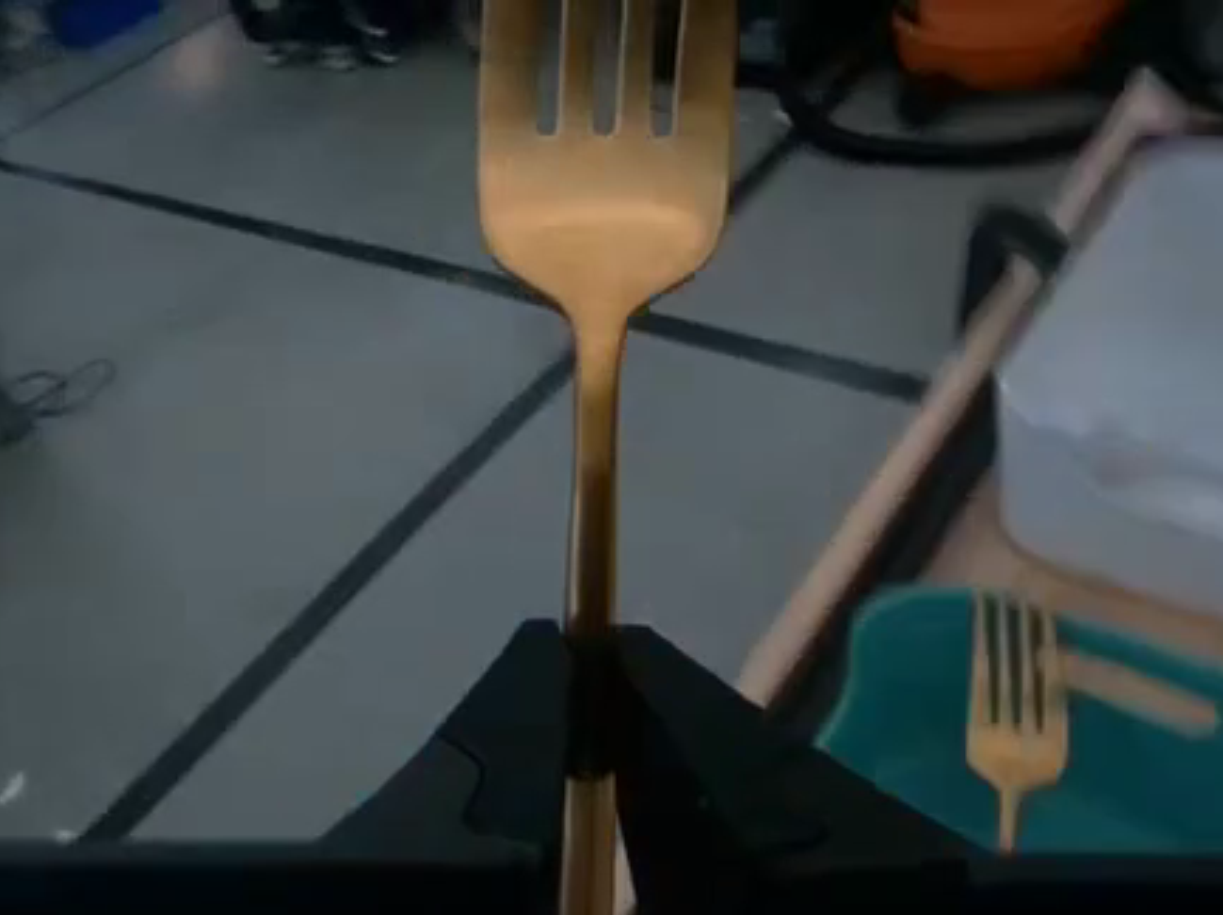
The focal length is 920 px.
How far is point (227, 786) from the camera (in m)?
1.411
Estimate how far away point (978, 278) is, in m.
0.505
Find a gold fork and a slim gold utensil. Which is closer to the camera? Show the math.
Gold fork: pixel (1018, 679), depth ≈ 27.9 cm
Slim gold utensil: pixel (605, 201), depth ≈ 10.3 cm
Depths: 10.3 < 27.9
Answer: slim gold utensil
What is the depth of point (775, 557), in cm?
145.5
